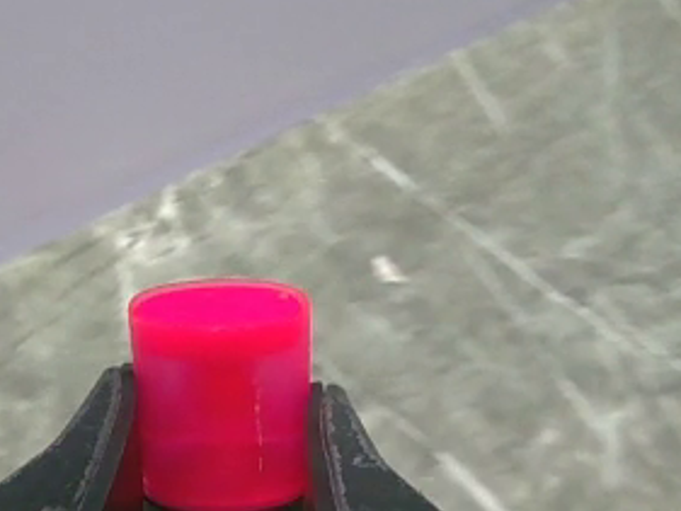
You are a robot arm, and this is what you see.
### Estimate depth: the surface at [427, 85]. Roughly is fine.
48 centimeters

### the surface at [648, 417] further from lens than the surface at [180, 381]
Answer yes or no.
yes

### Not the pixel distance, the real one: how far is the surface at [427, 85] from the surface at [236, 320]? Roughly is fine.
37 centimeters

### quick q: the surface at [214, 165] under 20 centimeters from the cam? Answer yes or no.
no

### Depth estimate for the surface at [616, 395], please. Roughly is fine.
39 centimeters

### At what distance from the camera does the surface at [275, 182] appear? Roughly is fine.
43 centimeters

### Depth of the surface at [236, 320] from the viewer? Roughly is fine.
13 centimeters

### How far is the surface at [616, 395] to the surface at [214, 165]? Roughly is fine.
20 centimeters

